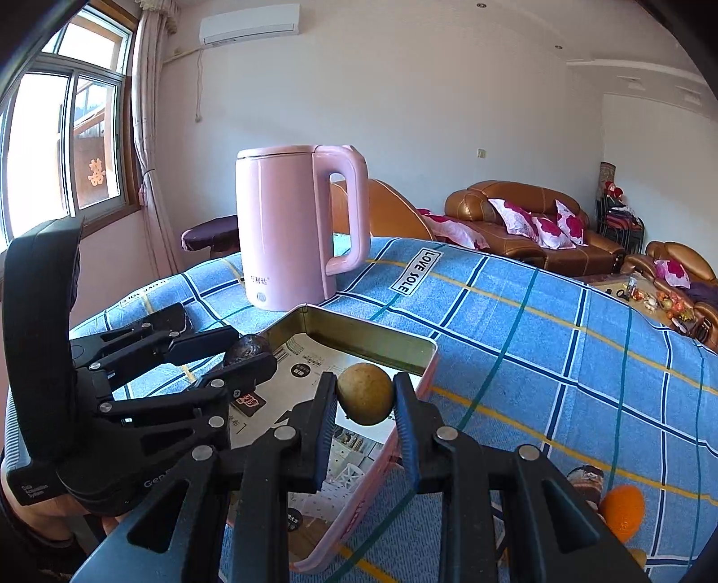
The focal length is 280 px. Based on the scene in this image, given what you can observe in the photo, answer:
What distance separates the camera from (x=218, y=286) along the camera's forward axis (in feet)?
1.29

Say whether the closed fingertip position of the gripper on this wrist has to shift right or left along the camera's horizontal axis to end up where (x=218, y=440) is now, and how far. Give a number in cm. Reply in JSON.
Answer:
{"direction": "left", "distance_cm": 6.0}

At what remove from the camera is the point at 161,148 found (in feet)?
4.85

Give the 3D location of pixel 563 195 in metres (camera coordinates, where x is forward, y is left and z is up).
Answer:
(2.324, -2.295, 1.291)

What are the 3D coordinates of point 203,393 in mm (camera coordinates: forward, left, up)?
(112, 76, -40)

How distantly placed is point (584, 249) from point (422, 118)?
1931 mm

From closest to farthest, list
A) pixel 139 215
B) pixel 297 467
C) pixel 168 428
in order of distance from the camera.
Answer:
1. pixel 297 467
2. pixel 168 428
3. pixel 139 215

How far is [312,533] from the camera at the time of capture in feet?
0.41

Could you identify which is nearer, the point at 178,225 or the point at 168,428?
the point at 168,428

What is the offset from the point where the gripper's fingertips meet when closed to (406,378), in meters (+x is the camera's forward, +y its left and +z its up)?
(-0.022, -0.017, 0.008)

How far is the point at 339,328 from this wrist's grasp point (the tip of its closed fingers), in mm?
151

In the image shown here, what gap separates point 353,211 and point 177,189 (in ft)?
7.24

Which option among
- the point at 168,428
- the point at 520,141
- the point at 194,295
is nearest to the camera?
the point at 168,428

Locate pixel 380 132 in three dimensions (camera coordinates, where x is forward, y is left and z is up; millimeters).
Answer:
(1931, -147, 1446)

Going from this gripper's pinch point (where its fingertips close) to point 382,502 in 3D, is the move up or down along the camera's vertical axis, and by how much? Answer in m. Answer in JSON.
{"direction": "down", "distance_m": 0.091}

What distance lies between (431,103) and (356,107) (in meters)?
0.67

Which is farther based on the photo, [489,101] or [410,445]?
[489,101]

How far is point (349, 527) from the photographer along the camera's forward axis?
0.379 feet

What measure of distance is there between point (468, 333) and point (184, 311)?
0.37 meters

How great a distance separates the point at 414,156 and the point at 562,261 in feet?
4.97

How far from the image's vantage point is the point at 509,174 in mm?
2322

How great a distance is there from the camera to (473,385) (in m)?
0.24

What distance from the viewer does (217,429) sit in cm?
9.5

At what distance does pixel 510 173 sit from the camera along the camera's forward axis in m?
2.32

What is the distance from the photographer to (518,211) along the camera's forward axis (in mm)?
1878

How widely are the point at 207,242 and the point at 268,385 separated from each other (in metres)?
1.66

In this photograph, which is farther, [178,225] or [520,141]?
[520,141]
